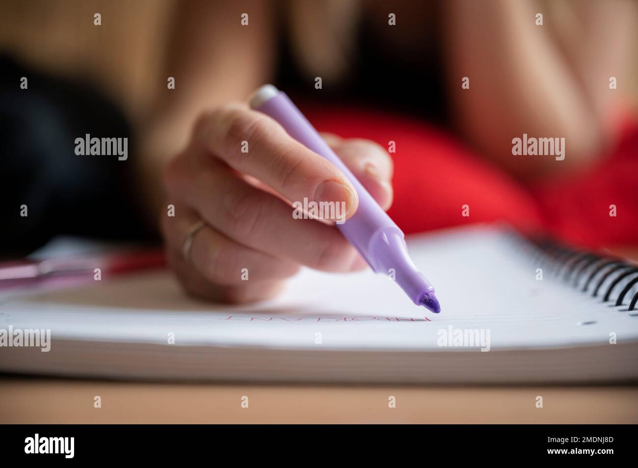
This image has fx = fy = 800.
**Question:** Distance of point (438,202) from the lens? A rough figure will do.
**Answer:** 0.52 meters

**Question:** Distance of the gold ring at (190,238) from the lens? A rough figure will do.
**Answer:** 0.36 meters

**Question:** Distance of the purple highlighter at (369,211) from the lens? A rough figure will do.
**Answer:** 0.30 meters

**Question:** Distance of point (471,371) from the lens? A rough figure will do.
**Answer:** 0.27 meters

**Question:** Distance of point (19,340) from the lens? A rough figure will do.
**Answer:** 0.28 meters

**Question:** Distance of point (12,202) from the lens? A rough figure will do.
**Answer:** 0.45 meters

